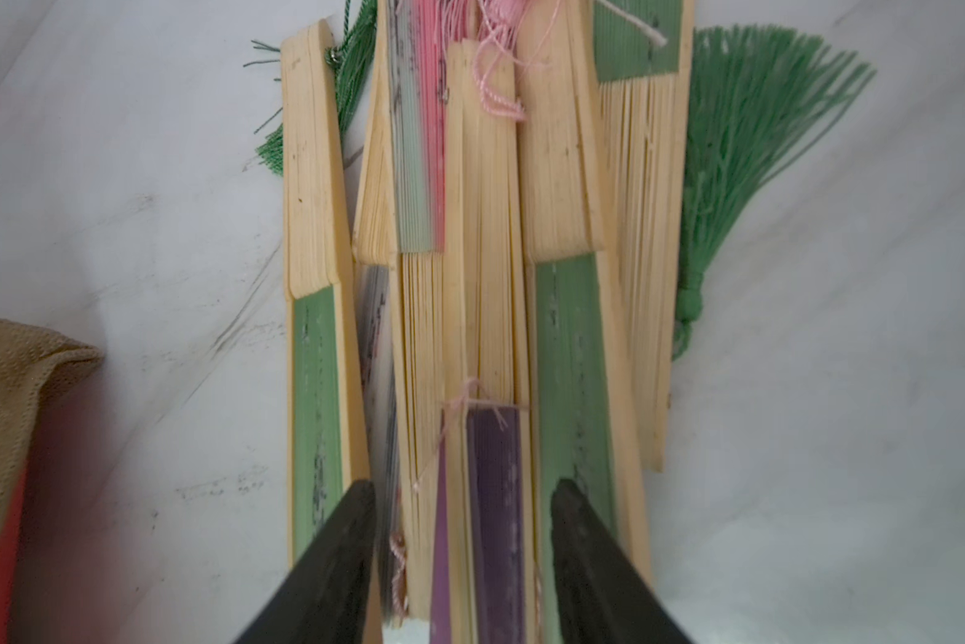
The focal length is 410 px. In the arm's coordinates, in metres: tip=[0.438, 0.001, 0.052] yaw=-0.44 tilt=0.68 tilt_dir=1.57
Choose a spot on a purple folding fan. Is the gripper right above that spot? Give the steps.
Purple folding fan: pixel (496, 460)
Spot straight below the gripper: (476, 492)
Offset right in the picture: about 0.004 m
Offset up in the picture: about 0.008 m
Picture right, in the arm's axes = (cos(yaw), sin(yaw)) = (cos(-0.44), sin(-0.44)) = (0.905, -0.426)
Picture up, in the arm's axes = (-sin(yaw), cos(yaw)) = (0.426, 0.905)
Move = offset right * picture right + offset up * picture up = 0.004 * (0.905, -0.426) + 0.008 * (0.426, 0.905) = (0.007, 0.006) m
New position = tip + move = (0.438, 0.001) + (0.007, 0.006) = (0.445, 0.007) m
Distance to move = sqrt(0.007^2 + 0.006^2) = 0.009 m
Lined up (within 0.02 m)? 0.009 < 0.02, so yes
